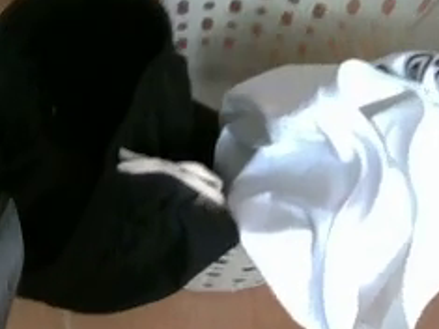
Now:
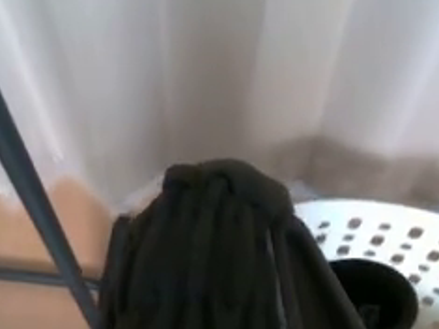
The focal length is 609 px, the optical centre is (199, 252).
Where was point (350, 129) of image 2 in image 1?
out of view
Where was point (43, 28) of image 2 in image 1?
out of view
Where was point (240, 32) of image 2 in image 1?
out of view
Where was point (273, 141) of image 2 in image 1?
out of view
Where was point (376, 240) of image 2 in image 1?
out of view
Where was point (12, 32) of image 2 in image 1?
out of view
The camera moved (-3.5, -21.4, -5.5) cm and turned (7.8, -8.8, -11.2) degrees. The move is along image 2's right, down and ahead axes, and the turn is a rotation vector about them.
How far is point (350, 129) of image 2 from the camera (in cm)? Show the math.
Same point in image 1: out of view, so can't triangulate
Depth ≈ 85.9 cm
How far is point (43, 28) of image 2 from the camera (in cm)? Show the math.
Same point in image 1: out of view, so can't triangulate
Depth ≈ 70.8 cm
